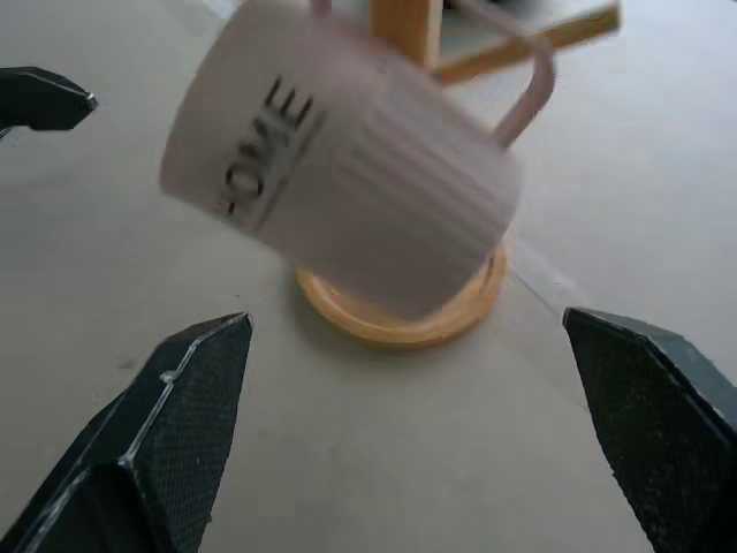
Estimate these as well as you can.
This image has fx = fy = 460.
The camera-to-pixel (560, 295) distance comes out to twenty-two centimetres.
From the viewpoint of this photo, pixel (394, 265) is thirteen centimetres away.
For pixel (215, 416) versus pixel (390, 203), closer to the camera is pixel (215, 416).
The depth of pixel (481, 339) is twenty-one centimetres.
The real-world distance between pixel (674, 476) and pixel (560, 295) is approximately sixteen centimetres.
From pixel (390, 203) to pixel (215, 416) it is seven centimetres.
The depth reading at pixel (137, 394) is six centimetres.
